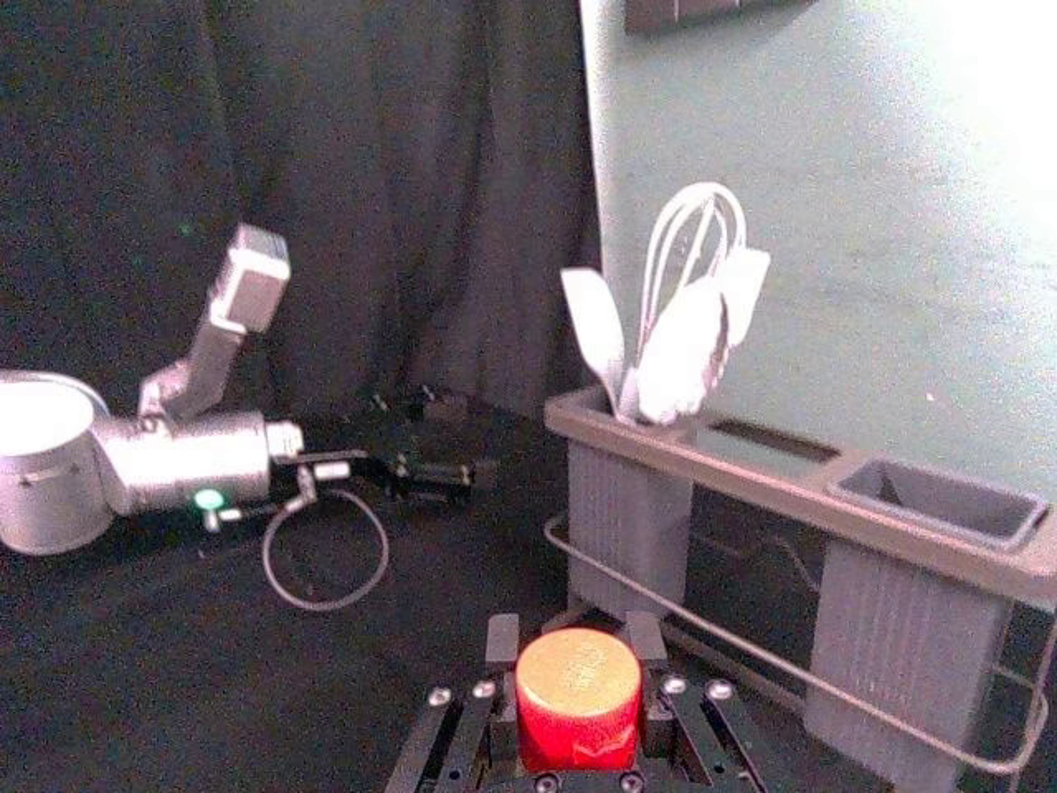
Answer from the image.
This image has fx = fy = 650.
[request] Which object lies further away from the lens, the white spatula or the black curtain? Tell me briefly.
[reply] The black curtain is farther.
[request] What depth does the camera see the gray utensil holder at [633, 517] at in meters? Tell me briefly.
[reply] 0.344 meters.
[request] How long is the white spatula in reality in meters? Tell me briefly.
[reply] I'd say 0.084 meters.
